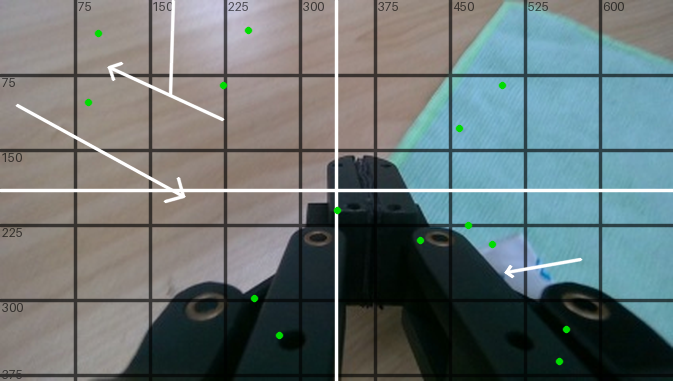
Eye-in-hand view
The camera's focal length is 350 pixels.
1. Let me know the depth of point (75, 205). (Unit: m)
Approx. 0.138 m
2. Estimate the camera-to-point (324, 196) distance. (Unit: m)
Approx. 0.151 m
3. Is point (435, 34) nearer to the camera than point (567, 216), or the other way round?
Point (567, 216)
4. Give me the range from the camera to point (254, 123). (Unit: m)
Approx. 0.165 m
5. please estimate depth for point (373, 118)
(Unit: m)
Approx. 0.174 m
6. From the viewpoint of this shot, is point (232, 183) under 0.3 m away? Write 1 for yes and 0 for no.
1
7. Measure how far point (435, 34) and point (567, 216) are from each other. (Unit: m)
Approx. 0.128 m
